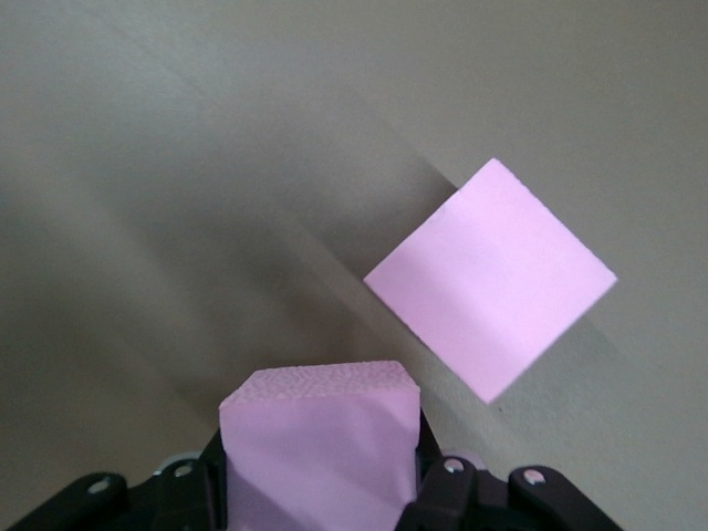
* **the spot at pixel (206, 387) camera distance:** 20.3 centimetres.
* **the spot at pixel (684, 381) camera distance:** 19.6 centimetres.
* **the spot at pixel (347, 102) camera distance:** 20.5 centimetres.
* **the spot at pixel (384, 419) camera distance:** 12.1 centimetres.
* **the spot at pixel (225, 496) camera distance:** 12.2 centimetres.
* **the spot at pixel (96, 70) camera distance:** 21.0 centimetres.
